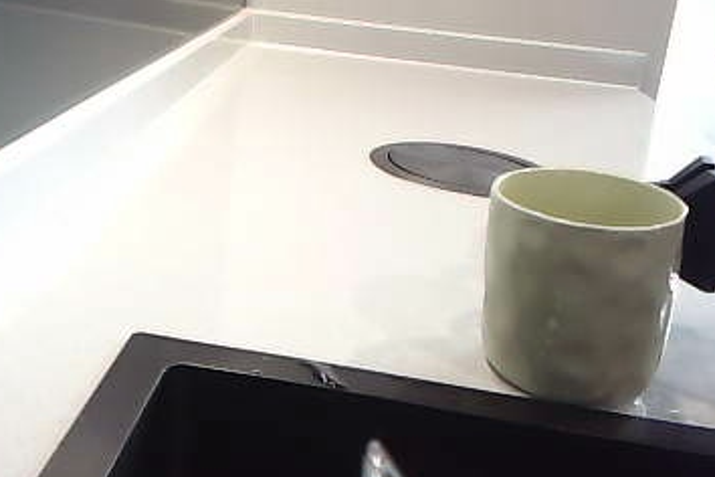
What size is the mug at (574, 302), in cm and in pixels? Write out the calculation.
Real size ≈ 12.2 cm
Edges: (560, 398), (593, 172)
Size in pixels = √((593 − 560)² + (398 − 172)²) = 228 px
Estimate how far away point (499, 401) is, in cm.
42.5
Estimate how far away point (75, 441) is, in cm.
36.7
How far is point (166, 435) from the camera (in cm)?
42.0
